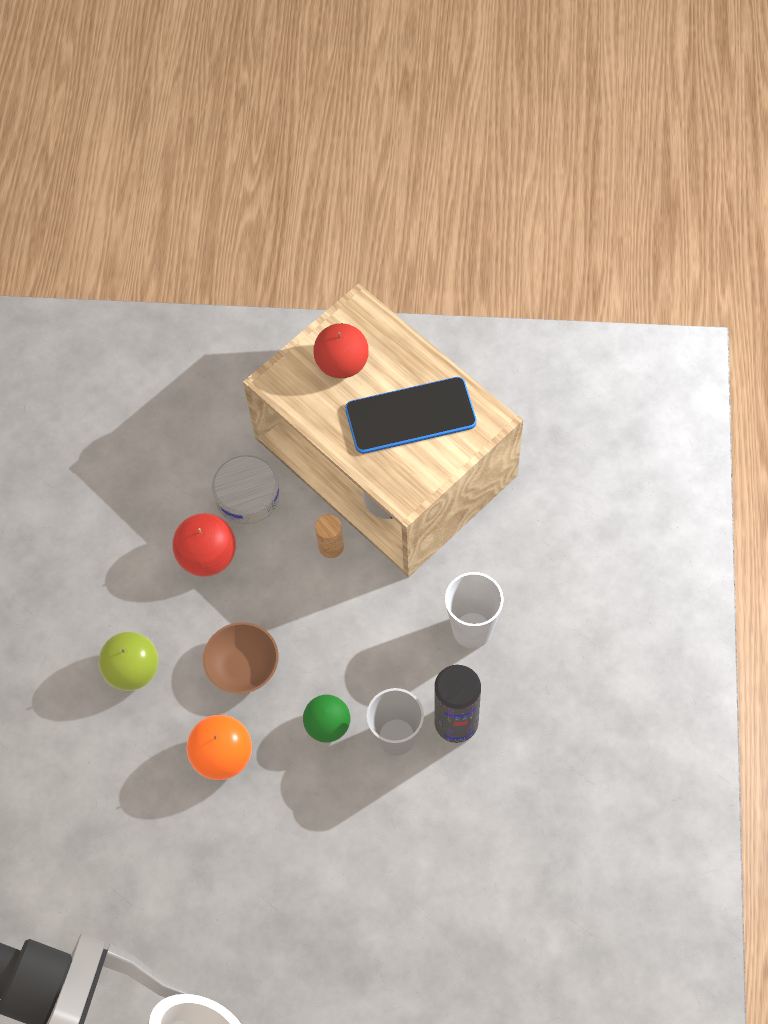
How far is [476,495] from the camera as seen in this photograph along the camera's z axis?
2.00m

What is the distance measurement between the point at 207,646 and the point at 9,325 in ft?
1.86

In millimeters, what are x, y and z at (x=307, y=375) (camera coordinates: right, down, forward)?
(-94, -168, 1979)

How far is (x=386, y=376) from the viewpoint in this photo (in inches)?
77.76

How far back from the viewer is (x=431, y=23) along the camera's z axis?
3421 millimetres

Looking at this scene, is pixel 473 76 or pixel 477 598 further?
pixel 473 76

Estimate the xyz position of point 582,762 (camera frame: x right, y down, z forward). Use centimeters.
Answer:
(23.6, 29.8, 191.1)

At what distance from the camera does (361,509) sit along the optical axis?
2053mm

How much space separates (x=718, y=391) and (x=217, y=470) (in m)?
0.67

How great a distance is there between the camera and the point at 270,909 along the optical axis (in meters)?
1.85

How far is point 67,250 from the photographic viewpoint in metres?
3.19

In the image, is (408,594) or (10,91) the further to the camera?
(10,91)

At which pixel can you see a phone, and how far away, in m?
[410, 415], 1.941 m

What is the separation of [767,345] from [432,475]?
1350 mm

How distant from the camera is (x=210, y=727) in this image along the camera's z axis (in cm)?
187.1

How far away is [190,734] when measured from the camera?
188.6cm

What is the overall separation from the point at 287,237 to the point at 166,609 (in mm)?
1360

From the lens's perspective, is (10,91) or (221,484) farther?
(10,91)

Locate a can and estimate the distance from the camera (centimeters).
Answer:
[457,703], 180.6 centimeters
